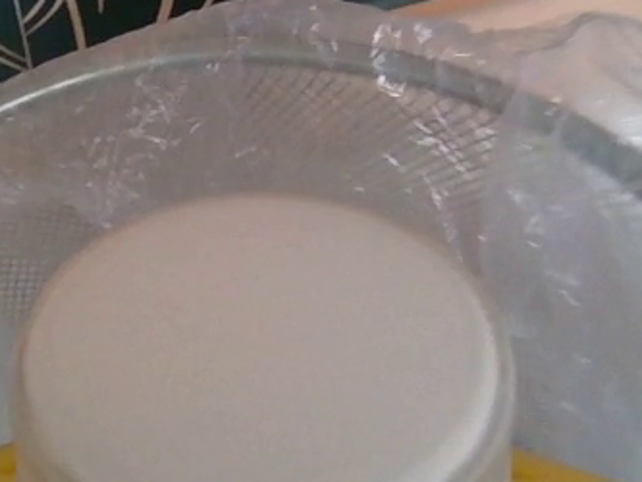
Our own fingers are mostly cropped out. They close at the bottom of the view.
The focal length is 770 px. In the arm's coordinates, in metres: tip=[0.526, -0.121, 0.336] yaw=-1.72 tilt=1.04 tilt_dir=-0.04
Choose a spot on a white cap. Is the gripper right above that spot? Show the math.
White cap: at (267, 405)
Going straight down, the gripper lands at: (254, 471)
Offset right in the picture ≈ 0.008 m
Offset up in the picture ≈ -0.003 m
Picture right, in the arm's axes = (cos(yaw), sin(yaw)) = (cos(-1.72), sin(-1.72)) = (-0.149, -0.989)
Picture up, in the arm's axes = (-sin(yaw), cos(yaw)) = (0.989, -0.149)
Move = offset right × picture right + offset up × picture up = 0.008 × (-0.149, -0.989) + (-0.003) × (0.989, -0.149) = (-0.004, -0.007) m
New position = tip + move = (0.526, -0.121) + (-0.004, -0.007) = (0.522, -0.128) m
Distance to move = √((-0.004)² + (-0.007)²) = 0.008 m
Lined up (within 0.02 m)? 0.008 < 0.02, so yes
